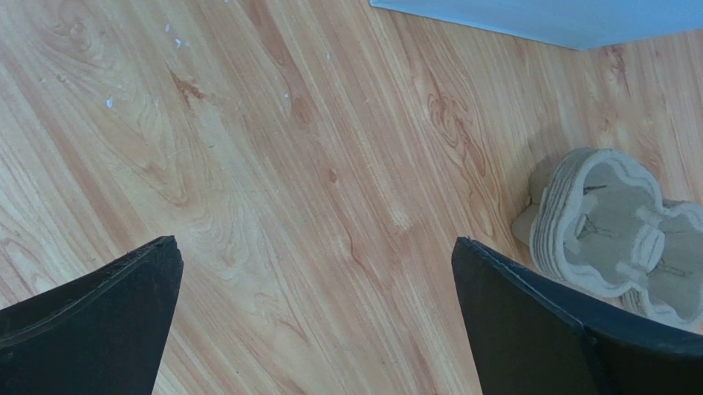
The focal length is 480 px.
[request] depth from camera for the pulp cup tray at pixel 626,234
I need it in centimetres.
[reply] The camera is 40 centimeters from the pulp cup tray at pixel 626,234.
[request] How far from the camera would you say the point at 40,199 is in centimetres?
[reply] About 26 centimeters.
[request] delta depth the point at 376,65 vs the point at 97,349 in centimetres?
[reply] 25 centimeters behind.
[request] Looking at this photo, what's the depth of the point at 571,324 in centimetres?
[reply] Looks like 8 centimeters.
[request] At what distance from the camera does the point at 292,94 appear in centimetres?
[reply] About 31 centimeters from the camera.
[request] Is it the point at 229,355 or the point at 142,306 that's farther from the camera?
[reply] I think the point at 229,355.
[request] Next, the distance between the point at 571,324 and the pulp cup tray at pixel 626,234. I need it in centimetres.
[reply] Approximately 36 centimeters.
